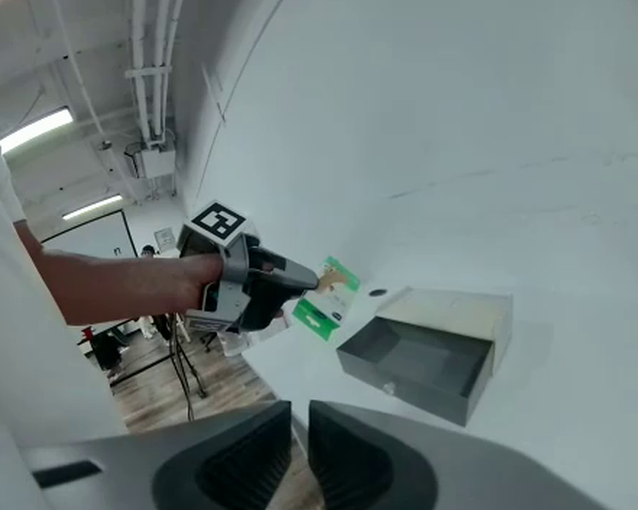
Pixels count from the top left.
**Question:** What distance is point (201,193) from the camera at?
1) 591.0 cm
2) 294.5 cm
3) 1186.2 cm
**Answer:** 2

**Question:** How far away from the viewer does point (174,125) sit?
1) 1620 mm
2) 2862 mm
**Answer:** 2

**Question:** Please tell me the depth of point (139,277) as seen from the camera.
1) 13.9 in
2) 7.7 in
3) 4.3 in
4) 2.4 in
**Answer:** 2

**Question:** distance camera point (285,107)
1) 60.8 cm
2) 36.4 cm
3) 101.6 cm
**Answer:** 3

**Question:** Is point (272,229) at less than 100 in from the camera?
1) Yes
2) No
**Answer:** 1

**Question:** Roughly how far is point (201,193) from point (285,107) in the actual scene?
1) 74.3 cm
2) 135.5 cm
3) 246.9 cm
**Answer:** 3

